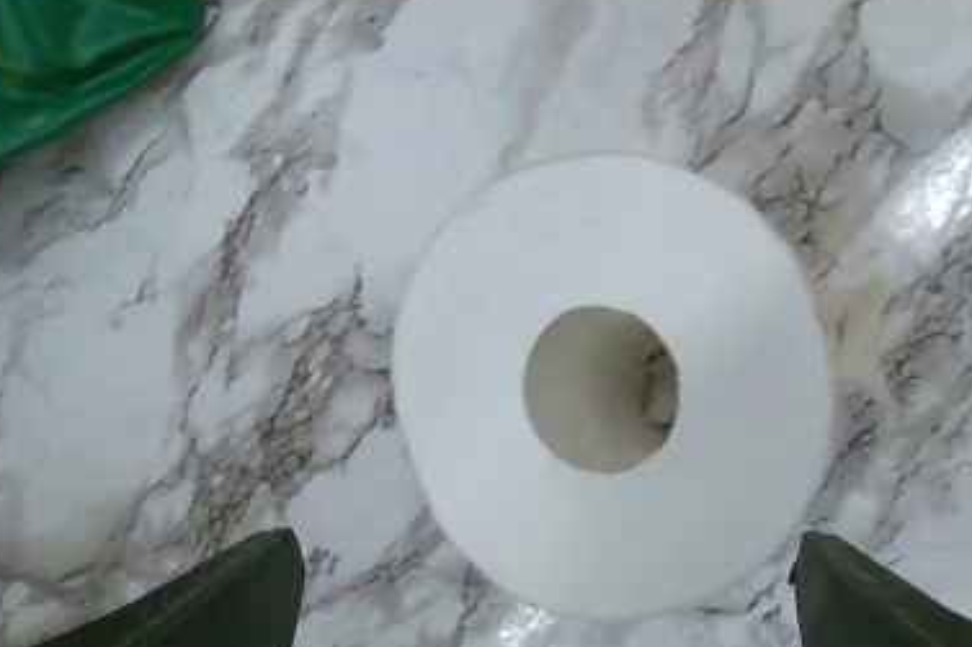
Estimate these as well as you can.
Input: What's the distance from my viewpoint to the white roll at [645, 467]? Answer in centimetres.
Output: Roughly 23.3 centimetres.
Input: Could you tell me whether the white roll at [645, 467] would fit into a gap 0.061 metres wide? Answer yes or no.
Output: No.
